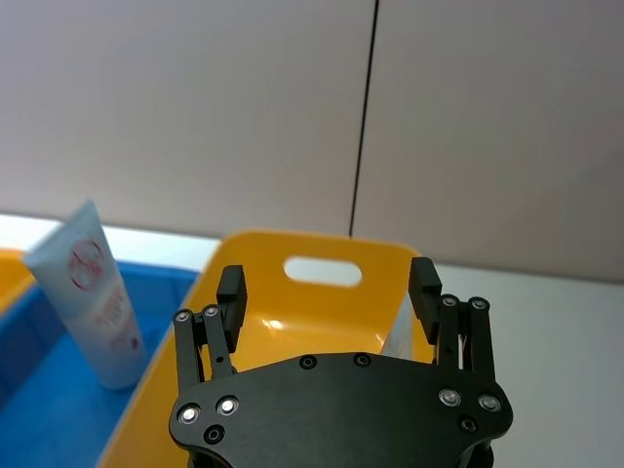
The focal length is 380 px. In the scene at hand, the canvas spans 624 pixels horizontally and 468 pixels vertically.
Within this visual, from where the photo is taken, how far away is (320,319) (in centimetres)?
42.3

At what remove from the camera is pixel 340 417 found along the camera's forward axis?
102 mm

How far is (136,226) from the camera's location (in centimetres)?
56.0

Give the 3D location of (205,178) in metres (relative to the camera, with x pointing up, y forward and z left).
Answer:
(0.067, 0.480, 0.136)

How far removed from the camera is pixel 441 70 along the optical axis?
13.94 inches

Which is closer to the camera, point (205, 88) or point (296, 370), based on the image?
point (296, 370)

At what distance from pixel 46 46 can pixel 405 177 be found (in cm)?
40.8

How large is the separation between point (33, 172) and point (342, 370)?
1.860ft

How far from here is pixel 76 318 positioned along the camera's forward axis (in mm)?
282

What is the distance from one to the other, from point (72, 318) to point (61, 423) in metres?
0.12

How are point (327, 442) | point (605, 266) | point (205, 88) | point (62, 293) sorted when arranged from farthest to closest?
point (605, 266)
point (205, 88)
point (62, 293)
point (327, 442)

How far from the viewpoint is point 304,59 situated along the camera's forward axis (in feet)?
1.21

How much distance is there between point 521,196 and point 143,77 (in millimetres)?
431

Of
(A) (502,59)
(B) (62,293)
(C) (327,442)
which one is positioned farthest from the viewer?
(A) (502,59)

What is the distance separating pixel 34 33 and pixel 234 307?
1.372 feet

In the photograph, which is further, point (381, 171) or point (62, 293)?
point (381, 171)

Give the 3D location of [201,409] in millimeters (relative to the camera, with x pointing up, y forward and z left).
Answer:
(-49, 106, 31)

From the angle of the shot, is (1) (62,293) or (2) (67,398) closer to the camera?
(1) (62,293)

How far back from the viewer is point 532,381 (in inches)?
15.02

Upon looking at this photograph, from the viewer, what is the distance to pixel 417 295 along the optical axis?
167mm

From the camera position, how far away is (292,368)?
0.12m

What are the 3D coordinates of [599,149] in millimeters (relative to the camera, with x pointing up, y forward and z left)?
(82, 378, -285)

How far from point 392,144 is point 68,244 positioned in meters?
0.31
